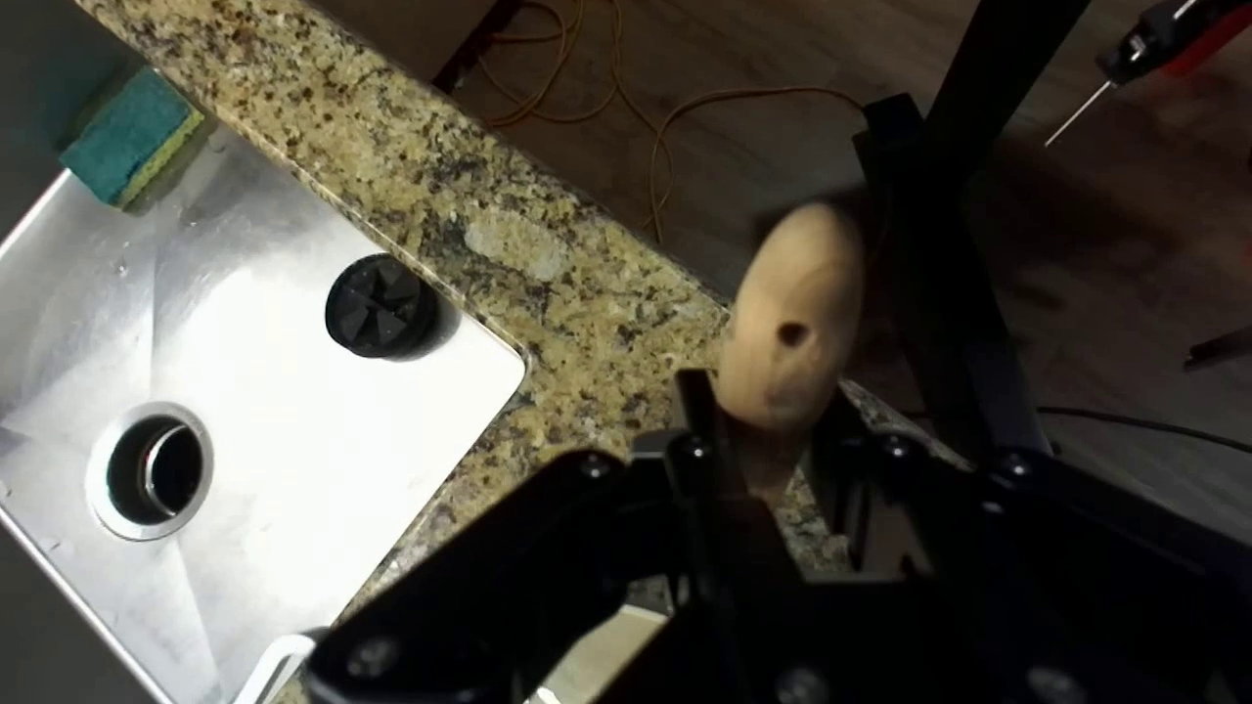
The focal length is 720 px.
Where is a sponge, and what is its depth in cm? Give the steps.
Position in the image: (145, 123)
Edge pixels: (99, 110), (162, 167)
Apparent size = √((162 − 99)² + (167 − 110)²) = 85 px
Physical size ≈ 7.4 cm
Depth = focal length × physical size / apparent size = 720 × 7.4 / 85 = 62.7 cm
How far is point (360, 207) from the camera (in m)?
0.419
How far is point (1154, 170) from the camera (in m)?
1.153
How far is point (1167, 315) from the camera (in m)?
1.114
